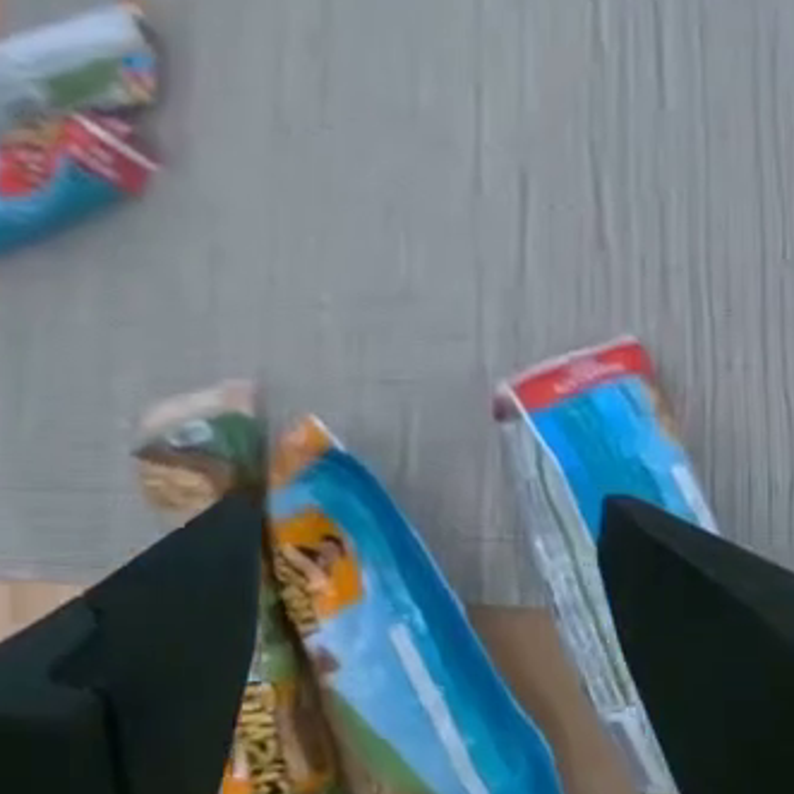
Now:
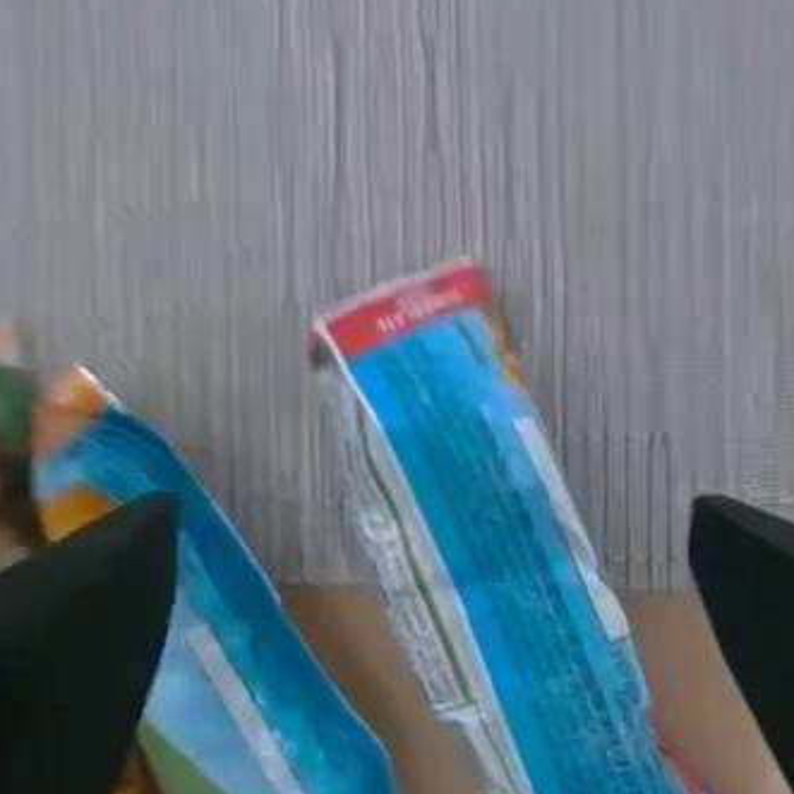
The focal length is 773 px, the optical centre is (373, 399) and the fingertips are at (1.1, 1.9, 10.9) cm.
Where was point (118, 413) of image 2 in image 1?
[339, 453]
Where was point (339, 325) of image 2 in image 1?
[522, 386]
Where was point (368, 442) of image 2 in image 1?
[546, 480]
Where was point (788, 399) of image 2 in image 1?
out of view
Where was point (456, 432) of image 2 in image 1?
[621, 472]
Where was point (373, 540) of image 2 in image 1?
[548, 564]
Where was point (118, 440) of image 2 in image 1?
[338, 474]
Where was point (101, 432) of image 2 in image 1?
[324, 467]
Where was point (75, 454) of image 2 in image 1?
[305, 483]
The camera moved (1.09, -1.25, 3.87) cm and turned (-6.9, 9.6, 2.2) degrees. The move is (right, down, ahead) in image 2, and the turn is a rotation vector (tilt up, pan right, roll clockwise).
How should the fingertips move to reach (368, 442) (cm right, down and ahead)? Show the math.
Match in image 1: (546, 480)
Lens distortion: small
Without the rotation = (546, 480) rotated by (6.9, -9.6, -2.2) degrees = (414, 382)
Shift in y = 382 - 442 = -60 px
Pixels from centre = 382 - 399 = -17 px
Depth = (focal length * move down - pixels from centre * move ahead) / shift = (773 * (-1.25) - (-17) * 3.87) / (-60) = (-966.25 - (-65.79)) / (-60) = -900.46 / (-60) = 15.0 cm
Right of the camera = (x - centre x) * depth / focal length = (368 - 373) * 15.0 / 773 = -0.1 cm
Down from the camera = (y - centre y) * depth / focal length = (442 - 399) * 15.0 / 773 = 0.8 cm
From the fingertips = (right, down, depth) - fingertips = (-0.1, 0.8, 15.0) - (1.1, 1.9, 10.9) = (-1.2, -1.1, 4.1) cm
Between the fingers? no
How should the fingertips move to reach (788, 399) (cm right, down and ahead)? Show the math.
Match in image 1: out of view, so can't triangulate
Depth ≈ 14.4 cm
Right of the camera = (x - centre x) * depth / focal length = (788 - 373) * 14.4 / 773 = 7.7 cm
Down from the camera = (y - centre y) * depth / focal length = (399 - 399) * 14.4 / 773 = 0.0 cm
From the fingertips = (right, down, depth) - fingertips = (7.7, 0.0, 14.4) - (1.1, 1.9, 10.9) = (6.6, -1.9, 3.5) cm
Between the fingers? no
